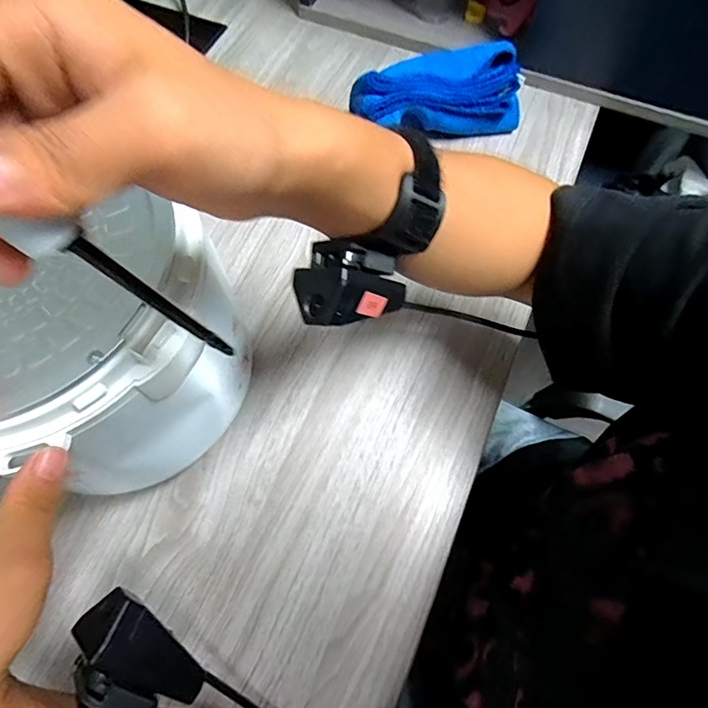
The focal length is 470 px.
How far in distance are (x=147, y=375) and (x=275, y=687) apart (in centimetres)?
24.3

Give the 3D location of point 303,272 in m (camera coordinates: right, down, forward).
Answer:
(-0.026, -0.042, 0.240)

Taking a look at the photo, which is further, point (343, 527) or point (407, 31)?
point (407, 31)

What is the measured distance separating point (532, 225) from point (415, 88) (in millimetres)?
278

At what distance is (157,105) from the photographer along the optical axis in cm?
12.2

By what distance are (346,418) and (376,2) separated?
53.5 cm

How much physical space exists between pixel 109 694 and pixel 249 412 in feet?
0.712

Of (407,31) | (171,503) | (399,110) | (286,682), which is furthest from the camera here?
(407,31)

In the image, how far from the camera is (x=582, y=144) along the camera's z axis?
0.525 metres

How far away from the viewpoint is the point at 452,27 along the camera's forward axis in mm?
583

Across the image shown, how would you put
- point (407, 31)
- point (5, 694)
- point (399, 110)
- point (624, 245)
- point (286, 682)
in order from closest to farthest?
point (5, 694), point (624, 245), point (286, 682), point (399, 110), point (407, 31)

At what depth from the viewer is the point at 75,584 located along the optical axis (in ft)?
1.160

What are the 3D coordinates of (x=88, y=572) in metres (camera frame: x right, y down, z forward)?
(-0.201, 0.166, 0.357)

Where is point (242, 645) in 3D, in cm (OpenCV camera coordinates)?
(-8.0, 20.9, 33.8)

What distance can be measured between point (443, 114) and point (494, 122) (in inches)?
2.33

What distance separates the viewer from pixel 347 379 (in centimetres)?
41.9

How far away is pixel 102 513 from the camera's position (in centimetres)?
37.0

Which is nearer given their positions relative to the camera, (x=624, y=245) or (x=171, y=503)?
(x=624, y=245)

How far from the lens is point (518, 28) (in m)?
0.637

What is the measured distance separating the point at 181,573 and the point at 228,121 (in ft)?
1.100

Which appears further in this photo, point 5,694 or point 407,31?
point 407,31

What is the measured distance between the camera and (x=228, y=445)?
0.394m

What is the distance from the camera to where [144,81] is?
0.122 meters
